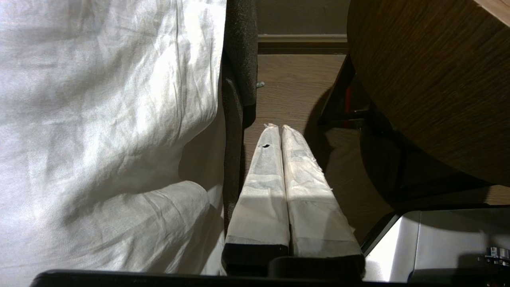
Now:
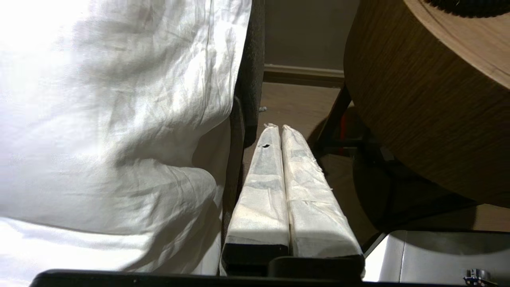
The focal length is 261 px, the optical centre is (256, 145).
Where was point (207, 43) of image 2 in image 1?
[176, 33]
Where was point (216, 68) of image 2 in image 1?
[191, 64]
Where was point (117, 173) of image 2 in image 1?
[67, 232]
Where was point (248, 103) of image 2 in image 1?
[243, 84]
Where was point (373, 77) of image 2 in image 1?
[385, 52]
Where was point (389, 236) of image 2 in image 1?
[402, 219]
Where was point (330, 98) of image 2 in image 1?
[333, 66]
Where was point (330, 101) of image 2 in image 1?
[333, 70]
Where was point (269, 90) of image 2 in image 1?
[266, 62]
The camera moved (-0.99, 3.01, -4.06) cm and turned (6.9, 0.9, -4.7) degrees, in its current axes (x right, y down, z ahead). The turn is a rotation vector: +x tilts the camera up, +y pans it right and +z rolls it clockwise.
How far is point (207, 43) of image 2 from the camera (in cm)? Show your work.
In image 1: (176, 33)
Lens distortion: small
Without the rotation = (176, 33) rotated by (-6.9, -0.9, 4.7) degrees = (183, 62)
Shift in x = 183 − 207 = -24 px
Pixels from centre = 183 − 256 = -73 px
Depth = (focal length × move right − pixels from centre × move ahead) ÷ shift = (261 × (-0.99) − (-73) × (-4.06)) ÷ (-24) = (-258.39 − 296.38) ÷ (-24) = -554.77 ÷ (-24) = 23.1 cm
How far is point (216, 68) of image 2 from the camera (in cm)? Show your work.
In image 1: (191, 64)
Lens distortion: small
Without the rotation = (191, 64) rotated by (-6.9, -0.9, 4.7) degrees = (194, 92)
Shift in y = 92 − 68 = 24 px
Pixels from centre = 92 − 145 = -53 px
Depth = (focal length × move down − pixels from centre × move ahead) ÷ shift = (261 × 3.01 − (-53) × (-4.06)) ÷ 24 = (785.61 − 215.18) ÷ 24 = 570.43 ÷ 24 = 23.8 cm
